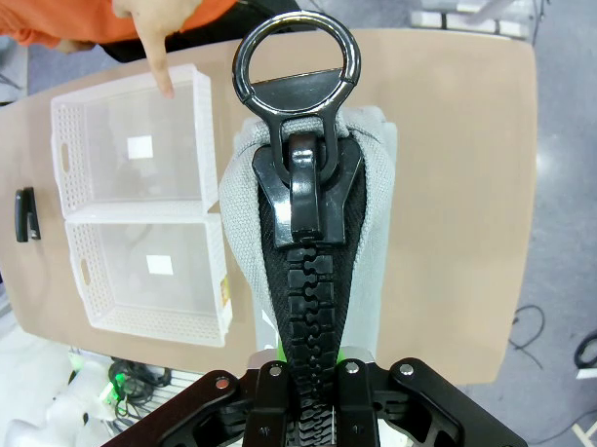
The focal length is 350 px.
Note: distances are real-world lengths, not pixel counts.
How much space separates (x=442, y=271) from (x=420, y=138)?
0.206 metres

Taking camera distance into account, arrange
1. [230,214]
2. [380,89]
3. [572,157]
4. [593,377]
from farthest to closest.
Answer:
[593,377]
[572,157]
[380,89]
[230,214]

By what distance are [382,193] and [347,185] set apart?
0.021 metres

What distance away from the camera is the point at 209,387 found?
0.095 metres

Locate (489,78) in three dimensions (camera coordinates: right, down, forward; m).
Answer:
(0.271, -0.209, 0.426)

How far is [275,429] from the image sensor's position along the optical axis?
3.04 inches

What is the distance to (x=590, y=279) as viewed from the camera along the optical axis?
50.63 inches

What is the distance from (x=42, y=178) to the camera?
23.50 inches

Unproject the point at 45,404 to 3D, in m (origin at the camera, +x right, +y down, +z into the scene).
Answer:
(-1.522, 1.069, 1.524)

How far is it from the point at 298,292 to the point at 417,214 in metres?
0.434

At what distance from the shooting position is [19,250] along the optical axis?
0.665m

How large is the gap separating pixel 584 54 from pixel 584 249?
2.928 ft

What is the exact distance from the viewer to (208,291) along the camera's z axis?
59.5cm

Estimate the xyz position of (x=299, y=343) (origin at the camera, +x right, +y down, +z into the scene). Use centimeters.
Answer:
(0.0, 3.6, 10.3)

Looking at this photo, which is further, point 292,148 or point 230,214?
point 230,214

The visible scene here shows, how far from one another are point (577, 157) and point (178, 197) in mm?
1531

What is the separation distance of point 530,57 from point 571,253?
4.321 ft

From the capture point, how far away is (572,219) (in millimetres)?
1236

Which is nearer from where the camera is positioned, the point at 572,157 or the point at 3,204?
the point at 3,204

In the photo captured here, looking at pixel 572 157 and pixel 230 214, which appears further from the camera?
pixel 572 157

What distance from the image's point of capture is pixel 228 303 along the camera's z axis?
0.580 meters

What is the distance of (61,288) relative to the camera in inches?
26.35

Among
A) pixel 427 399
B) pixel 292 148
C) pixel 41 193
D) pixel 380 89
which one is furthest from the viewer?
pixel 41 193
